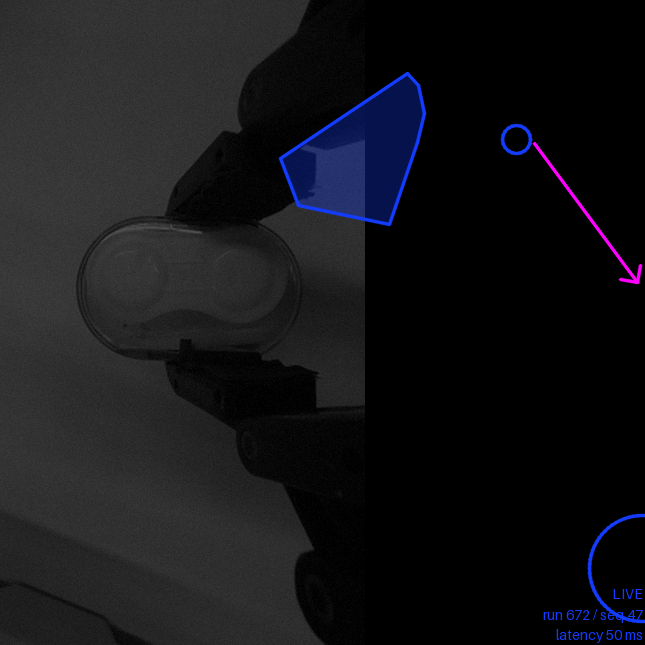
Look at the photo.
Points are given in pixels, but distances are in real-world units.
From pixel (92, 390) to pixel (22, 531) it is 84 millimetres.
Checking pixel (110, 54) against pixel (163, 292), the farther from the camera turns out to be pixel (110, 54).
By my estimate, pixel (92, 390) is 157 millimetres from the camera.
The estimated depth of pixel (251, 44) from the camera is 139 millimetres.
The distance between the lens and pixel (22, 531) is 166 millimetres.
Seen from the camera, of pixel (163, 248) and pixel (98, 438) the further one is pixel (98, 438).
